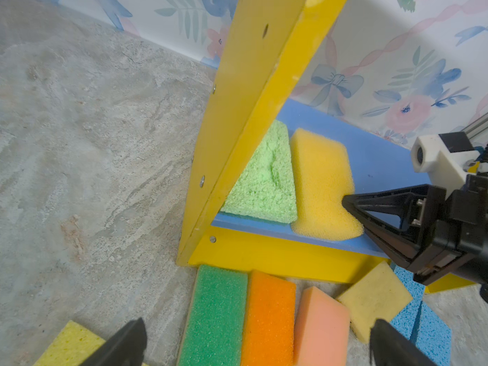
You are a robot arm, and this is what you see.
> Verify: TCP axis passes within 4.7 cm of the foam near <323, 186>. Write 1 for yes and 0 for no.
0
